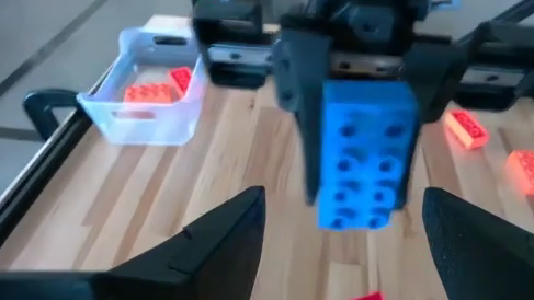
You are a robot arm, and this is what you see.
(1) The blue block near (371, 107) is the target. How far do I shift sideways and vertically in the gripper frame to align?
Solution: Right by 0.3 inches, up by 1.0 inches
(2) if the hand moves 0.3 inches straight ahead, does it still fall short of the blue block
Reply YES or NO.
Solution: YES
